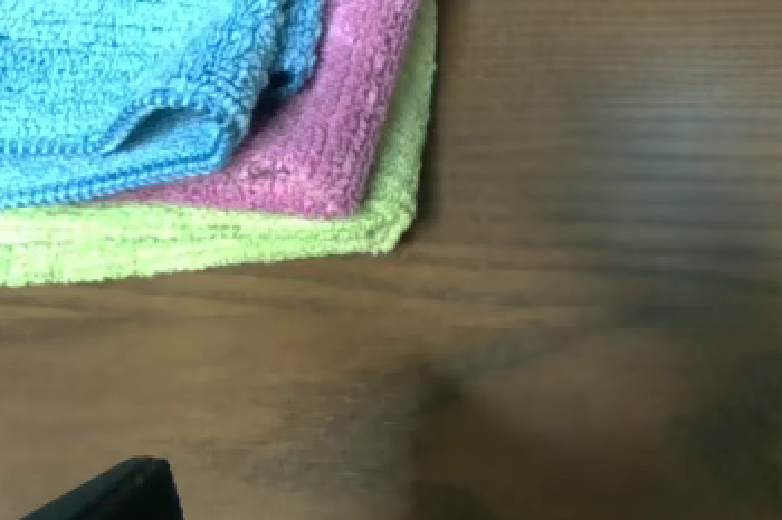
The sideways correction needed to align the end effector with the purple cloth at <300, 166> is 4.5cm left.
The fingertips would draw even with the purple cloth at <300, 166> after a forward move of 8.8cm.
